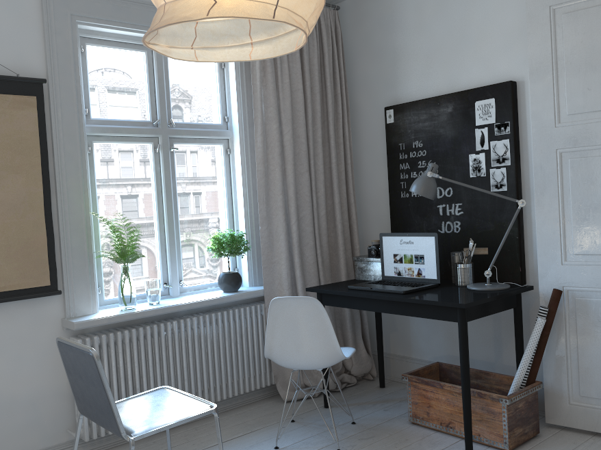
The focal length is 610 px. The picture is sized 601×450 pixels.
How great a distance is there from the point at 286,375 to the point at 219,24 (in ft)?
10.1

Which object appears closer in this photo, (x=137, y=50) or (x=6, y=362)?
(x=6, y=362)

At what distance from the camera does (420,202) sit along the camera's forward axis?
13.0 feet

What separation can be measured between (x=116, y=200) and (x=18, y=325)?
0.90m

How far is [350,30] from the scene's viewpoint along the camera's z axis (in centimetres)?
441

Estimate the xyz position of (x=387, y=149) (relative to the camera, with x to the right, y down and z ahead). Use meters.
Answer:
(0.60, -0.52, 4.15)

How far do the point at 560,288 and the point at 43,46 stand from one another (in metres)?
3.01

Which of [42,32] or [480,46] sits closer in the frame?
[42,32]

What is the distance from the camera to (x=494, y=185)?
356 centimetres

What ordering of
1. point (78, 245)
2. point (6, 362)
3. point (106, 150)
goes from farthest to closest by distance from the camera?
point (106, 150), point (78, 245), point (6, 362)

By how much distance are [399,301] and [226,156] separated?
62.3 inches

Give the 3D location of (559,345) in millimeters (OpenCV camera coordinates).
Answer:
(1368, 635, 3217)

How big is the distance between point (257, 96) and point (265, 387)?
76.2 inches

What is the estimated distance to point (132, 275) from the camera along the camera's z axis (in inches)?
143

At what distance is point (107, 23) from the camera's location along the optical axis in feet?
11.2

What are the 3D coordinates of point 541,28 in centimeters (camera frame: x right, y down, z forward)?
(125, -103, 317)

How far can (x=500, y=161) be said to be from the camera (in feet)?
11.5

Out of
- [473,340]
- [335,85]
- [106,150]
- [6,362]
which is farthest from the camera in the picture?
[335,85]

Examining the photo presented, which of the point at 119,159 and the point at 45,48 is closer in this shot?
the point at 45,48

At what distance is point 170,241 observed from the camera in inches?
148

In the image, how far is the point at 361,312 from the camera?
433 centimetres

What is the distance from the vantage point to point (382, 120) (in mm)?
4243

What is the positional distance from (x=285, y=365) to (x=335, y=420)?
63cm
